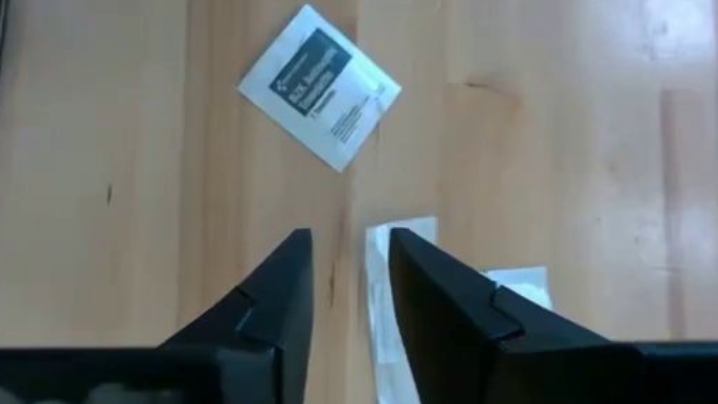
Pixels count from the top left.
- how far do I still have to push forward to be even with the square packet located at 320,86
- 4.1 inches
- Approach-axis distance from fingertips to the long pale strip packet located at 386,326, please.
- 2.6 inches
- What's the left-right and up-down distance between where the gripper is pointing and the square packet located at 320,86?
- 0.4 inches to the left, 0.9 inches up
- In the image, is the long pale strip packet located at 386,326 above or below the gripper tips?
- below
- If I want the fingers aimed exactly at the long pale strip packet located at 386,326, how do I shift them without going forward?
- 0.7 inches to the right, 2.9 inches down
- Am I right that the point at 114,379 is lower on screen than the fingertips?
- yes
